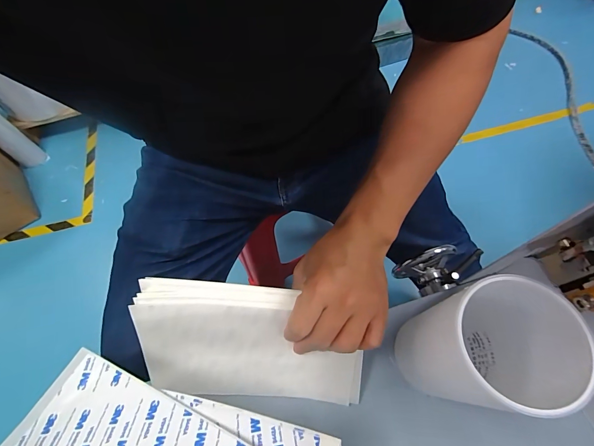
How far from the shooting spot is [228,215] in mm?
442

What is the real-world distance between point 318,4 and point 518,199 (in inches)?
55.81

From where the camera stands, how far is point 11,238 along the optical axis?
1.132m

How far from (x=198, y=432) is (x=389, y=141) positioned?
11.08 inches

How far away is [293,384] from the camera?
13.00 inches

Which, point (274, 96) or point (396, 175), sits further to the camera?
point (274, 96)

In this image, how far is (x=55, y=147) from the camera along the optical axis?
129.9cm

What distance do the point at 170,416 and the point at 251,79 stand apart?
1.210ft

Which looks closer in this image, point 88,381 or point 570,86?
point 88,381

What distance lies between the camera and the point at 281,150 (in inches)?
16.79

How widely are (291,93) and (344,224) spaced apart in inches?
8.15

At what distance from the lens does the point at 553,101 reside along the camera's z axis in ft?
4.231

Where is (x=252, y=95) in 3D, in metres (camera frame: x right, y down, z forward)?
(-0.058, -0.167, 0.405)

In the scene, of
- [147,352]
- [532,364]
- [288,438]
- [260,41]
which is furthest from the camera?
[260,41]

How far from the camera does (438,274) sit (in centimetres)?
43.1

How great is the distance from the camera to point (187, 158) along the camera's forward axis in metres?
0.405

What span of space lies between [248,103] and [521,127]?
148.3cm

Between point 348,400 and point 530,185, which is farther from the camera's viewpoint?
point 530,185

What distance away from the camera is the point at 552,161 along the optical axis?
1.262 m

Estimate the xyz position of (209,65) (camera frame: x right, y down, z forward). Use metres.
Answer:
(-0.109, -0.196, 0.385)

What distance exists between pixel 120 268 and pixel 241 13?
1.225 feet

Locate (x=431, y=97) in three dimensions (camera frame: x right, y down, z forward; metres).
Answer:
(0.125, -0.117, 0.289)

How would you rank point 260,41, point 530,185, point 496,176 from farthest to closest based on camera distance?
point 496,176 → point 530,185 → point 260,41
